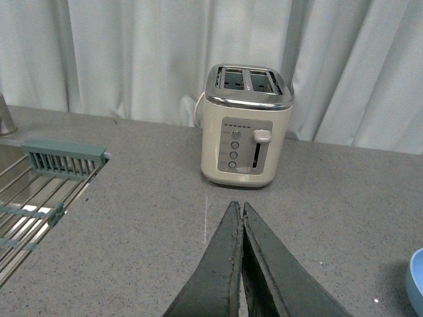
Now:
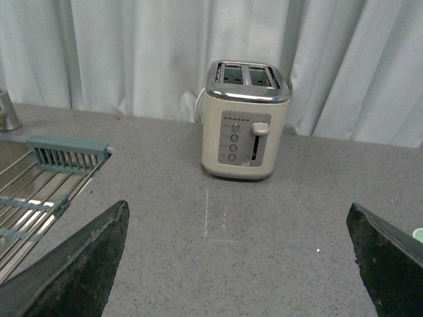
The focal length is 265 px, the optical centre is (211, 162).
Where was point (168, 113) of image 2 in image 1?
[167, 117]
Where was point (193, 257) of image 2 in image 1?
[191, 270]
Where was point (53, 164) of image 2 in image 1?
[48, 168]
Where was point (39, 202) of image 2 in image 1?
[35, 208]
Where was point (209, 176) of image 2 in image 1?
[209, 183]
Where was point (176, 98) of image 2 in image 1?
[176, 101]
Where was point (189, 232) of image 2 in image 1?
[187, 242]
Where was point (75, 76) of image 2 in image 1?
[73, 78]
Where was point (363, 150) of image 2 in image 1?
[366, 157]
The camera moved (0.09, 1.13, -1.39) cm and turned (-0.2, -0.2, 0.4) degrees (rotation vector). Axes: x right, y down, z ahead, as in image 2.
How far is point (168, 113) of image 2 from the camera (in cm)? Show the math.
Same point in image 1: (167, 117)
Lens distortion: small
Corrected for the turn = (167, 117) rotated by (0.2, 0.2, -0.4) degrees = (168, 116)
Disparity in y = 116 - 113 = 3 px, too small to triangulate
Depth ~ 75.9 cm
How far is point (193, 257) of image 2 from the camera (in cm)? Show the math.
Same point in image 1: (191, 270)
Lens distortion: small
Corrected for the turn = (191, 270) rotated by (0.2, 0.2, -0.4) degrees = (193, 269)
Disparity in y = 269 - 257 = 12 px
Pixels from centre = 269 - 162 = 107 px
Depth = (focal length * move down - pixels from centre * move ahead) / disparity = (265 * 1.13 - 107 * (-1.39)) / 12 = (299.45 - (-148.73)) / 12 = 448.18 / 12 = 37.3 cm
